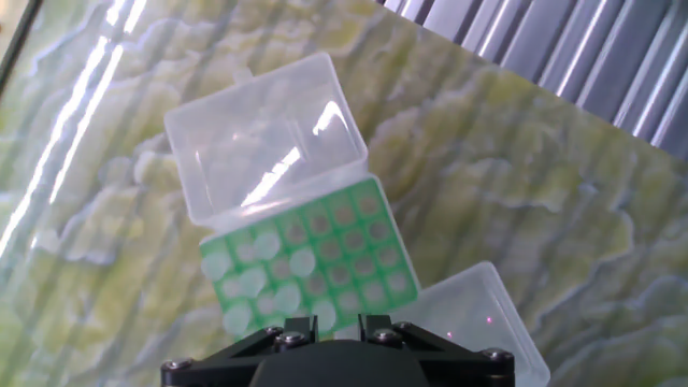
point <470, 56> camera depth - 43.8 cm.
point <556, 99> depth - 44.1 cm.
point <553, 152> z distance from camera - 44.3 cm.
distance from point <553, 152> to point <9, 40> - 49.4 cm.
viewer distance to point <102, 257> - 44.1 cm.
